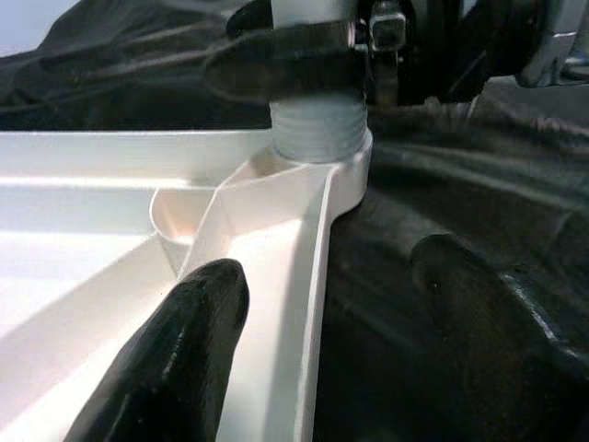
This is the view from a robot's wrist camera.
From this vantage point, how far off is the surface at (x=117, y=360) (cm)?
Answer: About 6.1cm from the camera.
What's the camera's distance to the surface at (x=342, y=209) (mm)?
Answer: It's roughly 193mm from the lens.
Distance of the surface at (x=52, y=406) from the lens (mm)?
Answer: 137mm from the camera.
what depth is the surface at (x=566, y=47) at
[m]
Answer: Estimated at 0.136m.
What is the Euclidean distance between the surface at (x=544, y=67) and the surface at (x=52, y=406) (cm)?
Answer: About 22.4cm, straight-line.
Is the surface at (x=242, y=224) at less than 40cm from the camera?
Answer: Yes
